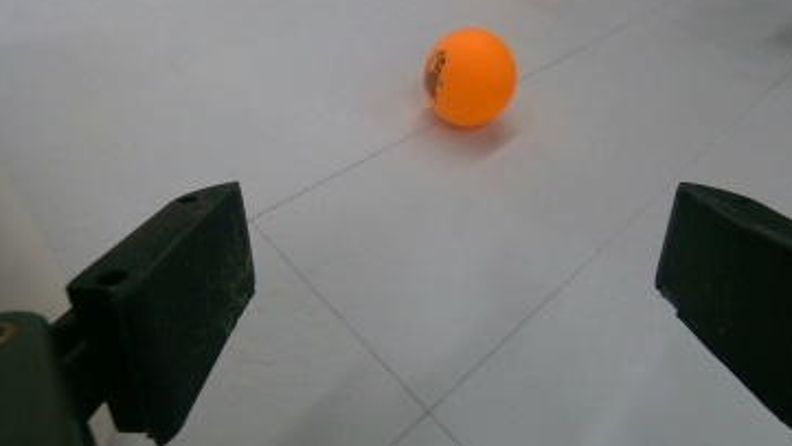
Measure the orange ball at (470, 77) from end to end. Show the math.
True size ≈ 3.8 cm
Opposite edges: (470, 29), (470, 126)
Size in pixels = 126 - 29 = 97 px
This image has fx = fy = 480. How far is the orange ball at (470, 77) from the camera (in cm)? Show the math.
Distance from the camera = focal length · true size / size in pixels = 480 · 3.8 / 97 = 18.8 cm
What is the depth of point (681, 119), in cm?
24.5
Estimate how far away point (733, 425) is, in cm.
14.0
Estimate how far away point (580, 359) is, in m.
0.148
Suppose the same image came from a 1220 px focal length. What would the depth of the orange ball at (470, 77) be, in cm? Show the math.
Distance from the camera = focal length · true size / size in pixels = 1220 · 3.8 / 97 = 47.8 cm
